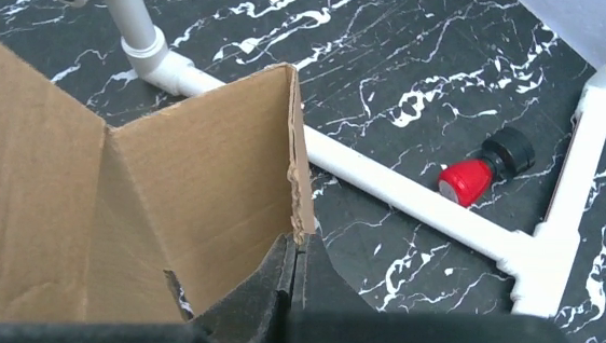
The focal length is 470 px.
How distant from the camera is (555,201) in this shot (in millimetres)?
367

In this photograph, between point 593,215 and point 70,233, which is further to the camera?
point 593,215

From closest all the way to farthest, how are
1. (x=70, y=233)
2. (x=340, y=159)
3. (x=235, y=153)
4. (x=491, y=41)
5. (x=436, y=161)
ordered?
1. (x=70, y=233)
2. (x=235, y=153)
3. (x=340, y=159)
4. (x=436, y=161)
5. (x=491, y=41)

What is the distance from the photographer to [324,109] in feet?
1.378

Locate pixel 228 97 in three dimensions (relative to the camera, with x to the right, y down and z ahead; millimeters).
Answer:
(-30, -30, 194)

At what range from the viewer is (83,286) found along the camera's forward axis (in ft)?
0.599

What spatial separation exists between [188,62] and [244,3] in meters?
0.101

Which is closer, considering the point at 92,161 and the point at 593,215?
the point at 92,161

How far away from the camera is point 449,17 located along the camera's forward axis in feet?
1.525

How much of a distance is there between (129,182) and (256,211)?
5.7 centimetres

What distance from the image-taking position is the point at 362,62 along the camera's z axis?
441 millimetres

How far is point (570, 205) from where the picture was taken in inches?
14.23

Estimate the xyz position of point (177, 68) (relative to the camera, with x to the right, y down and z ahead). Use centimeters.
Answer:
(-10.4, -8.5, 39.7)

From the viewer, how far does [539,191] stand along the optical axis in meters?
0.396

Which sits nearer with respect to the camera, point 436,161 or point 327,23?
point 436,161

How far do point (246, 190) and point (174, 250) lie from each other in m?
0.047

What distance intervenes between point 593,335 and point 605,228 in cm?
9.3

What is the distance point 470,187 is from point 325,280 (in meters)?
0.293

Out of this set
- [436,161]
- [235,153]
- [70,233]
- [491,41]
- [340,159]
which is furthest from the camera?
[491,41]

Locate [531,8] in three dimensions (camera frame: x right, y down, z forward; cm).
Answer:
(23.4, -16.7, 47.3)

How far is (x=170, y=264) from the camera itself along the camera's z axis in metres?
0.226

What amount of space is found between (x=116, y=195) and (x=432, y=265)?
0.844ft

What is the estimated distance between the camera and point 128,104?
416 mm
